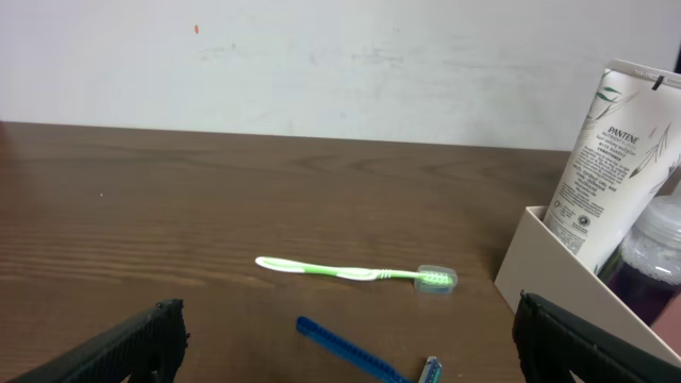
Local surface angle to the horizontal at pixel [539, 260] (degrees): 89
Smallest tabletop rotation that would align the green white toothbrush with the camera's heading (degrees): 84
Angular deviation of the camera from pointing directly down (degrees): 58
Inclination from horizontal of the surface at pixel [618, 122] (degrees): 78
